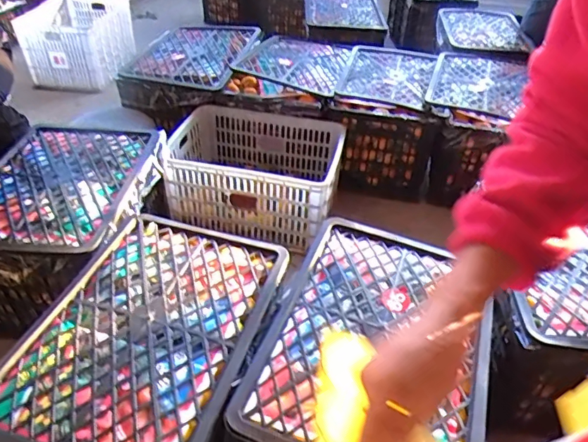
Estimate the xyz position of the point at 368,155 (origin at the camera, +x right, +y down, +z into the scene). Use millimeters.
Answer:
(253, -221, 1621)

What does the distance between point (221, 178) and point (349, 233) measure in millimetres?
511

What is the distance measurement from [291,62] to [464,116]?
64.5 cm

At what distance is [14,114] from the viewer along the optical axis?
1.48 metres

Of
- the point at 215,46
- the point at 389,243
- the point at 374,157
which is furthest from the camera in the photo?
the point at 215,46

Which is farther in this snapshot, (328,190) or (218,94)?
(218,94)

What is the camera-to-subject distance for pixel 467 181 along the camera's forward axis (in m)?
1.62

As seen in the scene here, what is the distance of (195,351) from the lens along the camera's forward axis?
794 mm

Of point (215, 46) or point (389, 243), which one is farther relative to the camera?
point (215, 46)

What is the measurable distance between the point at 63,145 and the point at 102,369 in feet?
2.97

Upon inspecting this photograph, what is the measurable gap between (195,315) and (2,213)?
0.62 m

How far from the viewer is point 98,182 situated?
4.092 ft

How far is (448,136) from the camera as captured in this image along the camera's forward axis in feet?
4.99

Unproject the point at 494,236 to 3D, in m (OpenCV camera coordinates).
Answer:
(0.148, 0.011, 0.353)

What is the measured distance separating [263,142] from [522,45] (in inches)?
52.75

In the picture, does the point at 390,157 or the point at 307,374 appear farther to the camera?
the point at 390,157

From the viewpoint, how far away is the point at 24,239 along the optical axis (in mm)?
1057

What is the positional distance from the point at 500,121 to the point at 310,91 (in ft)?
2.06

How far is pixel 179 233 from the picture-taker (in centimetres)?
104.1

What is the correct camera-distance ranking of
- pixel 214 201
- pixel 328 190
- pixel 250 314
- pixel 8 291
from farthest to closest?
1. pixel 214 201
2. pixel 328 190
3. pixel 8 291
4. pixel 250 314

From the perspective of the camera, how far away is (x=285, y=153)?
66.76 inches

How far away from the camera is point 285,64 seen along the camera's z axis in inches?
68.31

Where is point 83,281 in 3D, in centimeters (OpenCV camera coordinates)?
(-41.1, 11.8, 93.3)
